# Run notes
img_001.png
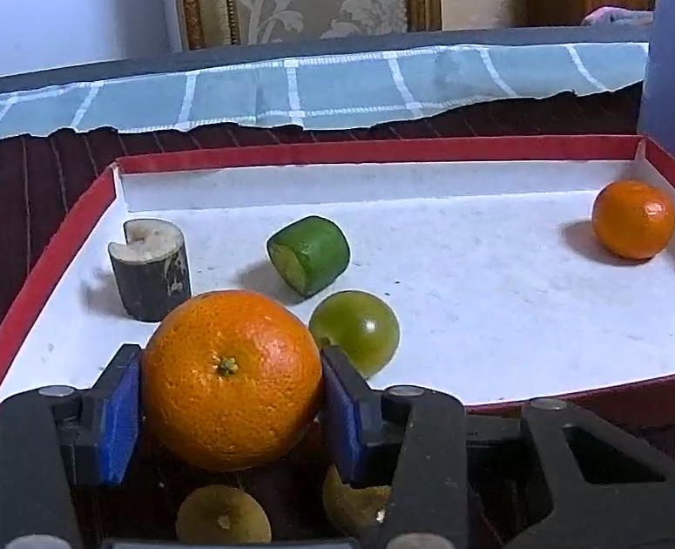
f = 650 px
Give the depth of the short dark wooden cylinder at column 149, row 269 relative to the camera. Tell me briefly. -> Around 266mm.
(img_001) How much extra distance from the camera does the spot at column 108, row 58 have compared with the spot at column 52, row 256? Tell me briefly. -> By about 621mm.
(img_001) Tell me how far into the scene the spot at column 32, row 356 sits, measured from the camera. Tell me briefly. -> The camera is 239mm from the spot at column 32, row 356.
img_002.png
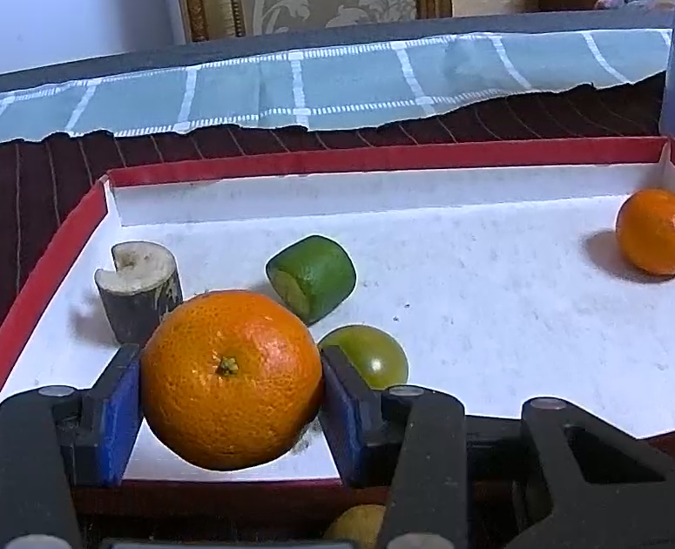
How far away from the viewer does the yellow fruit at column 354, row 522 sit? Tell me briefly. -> Its depth is about 175mm.
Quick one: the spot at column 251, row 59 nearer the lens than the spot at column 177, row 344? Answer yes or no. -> no
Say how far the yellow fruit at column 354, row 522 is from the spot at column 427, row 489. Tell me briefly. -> They're about 105mm apart.
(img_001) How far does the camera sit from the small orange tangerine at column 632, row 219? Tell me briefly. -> It's about 297mm away.
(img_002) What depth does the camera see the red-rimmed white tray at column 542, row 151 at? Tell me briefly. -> Around 331mm.
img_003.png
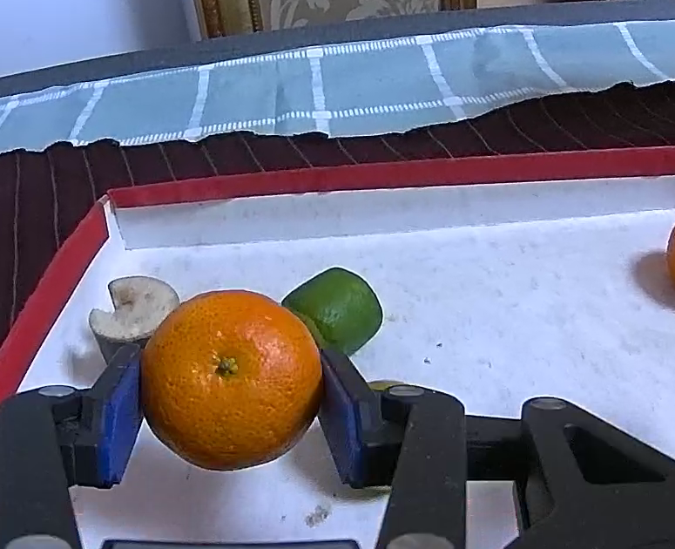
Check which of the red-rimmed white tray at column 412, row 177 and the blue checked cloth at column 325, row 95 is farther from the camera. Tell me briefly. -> The farther one is the blue checked cloth.
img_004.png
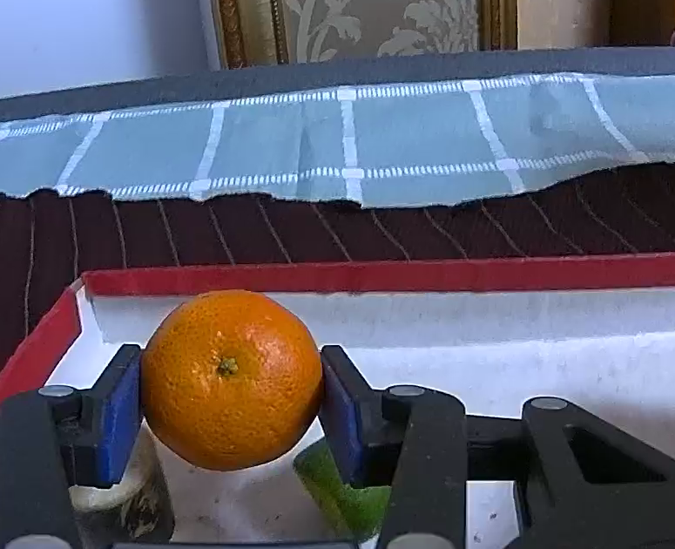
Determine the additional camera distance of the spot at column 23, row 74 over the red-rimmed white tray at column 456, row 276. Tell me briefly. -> Looks like 515mm.
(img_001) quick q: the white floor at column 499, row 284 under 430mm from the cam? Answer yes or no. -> yes
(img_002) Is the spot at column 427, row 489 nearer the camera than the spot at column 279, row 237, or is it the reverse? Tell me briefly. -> The spot at column 427, row 489 is in front.
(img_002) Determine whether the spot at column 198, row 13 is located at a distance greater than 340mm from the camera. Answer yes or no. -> yes
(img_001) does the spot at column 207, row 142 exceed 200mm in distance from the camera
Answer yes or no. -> yes
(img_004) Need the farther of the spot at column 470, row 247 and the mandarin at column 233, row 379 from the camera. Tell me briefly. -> My answer is the spot at column 470, row 247.
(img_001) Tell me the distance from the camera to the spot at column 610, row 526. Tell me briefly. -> The depth is 67mm.
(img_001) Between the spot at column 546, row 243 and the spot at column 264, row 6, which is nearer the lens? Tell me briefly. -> Looks like the spot at column 546, row 243.
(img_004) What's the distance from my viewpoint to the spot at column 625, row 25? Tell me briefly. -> Roughly 920mm from the viewpoint.
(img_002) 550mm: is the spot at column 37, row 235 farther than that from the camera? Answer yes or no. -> no
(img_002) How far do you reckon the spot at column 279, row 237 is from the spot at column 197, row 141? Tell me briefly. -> Estimated: 134mm.
